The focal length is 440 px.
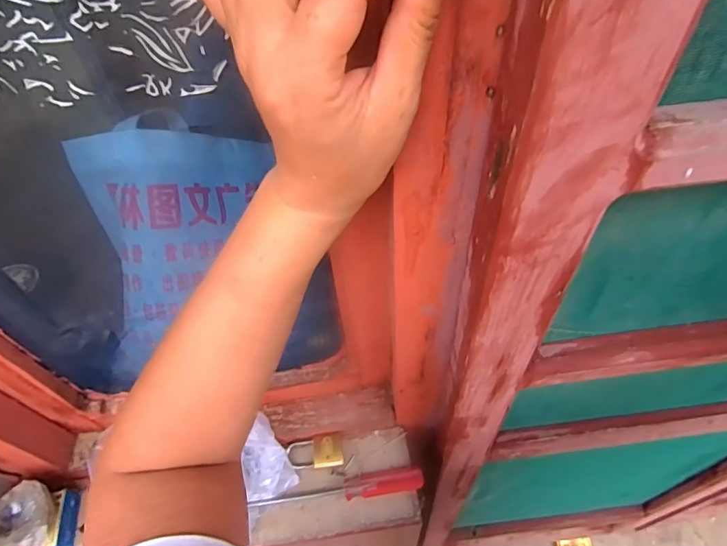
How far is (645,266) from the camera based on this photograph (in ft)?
0.968

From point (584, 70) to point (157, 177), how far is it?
0.411 metres

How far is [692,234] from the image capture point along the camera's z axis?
0.275 m

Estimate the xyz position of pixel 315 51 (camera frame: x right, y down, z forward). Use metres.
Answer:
(-0.016, -0.074, 0.147)

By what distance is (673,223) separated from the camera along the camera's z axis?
26.3 cm

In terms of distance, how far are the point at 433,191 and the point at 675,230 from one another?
6.08 inches

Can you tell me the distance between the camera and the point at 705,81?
0.622 ft

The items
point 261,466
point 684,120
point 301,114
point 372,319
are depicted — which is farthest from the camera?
point 261,466

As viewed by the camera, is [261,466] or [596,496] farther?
[596,496]

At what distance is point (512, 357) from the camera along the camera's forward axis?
1.079 feet

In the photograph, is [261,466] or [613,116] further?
[261,466]

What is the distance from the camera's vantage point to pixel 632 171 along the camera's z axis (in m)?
0.193

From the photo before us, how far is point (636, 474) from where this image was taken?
0.944 m

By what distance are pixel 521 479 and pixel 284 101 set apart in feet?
3.544

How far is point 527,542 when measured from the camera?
1.292 m

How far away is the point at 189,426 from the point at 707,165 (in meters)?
0.302

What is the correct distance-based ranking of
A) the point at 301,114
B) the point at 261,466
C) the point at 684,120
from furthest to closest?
the point at 261,466 > the point at 684,120 > the point at 301,114

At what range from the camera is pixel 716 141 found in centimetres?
18.8

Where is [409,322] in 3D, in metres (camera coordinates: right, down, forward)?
(0.037, 0.039, 0.359)

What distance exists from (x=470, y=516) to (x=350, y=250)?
37.37 inches

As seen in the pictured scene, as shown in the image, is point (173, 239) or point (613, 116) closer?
point (613, 116)

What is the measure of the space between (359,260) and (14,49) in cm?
23.7

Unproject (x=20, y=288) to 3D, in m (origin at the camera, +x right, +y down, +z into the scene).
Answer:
(-0.420, 0.018, 0.554)
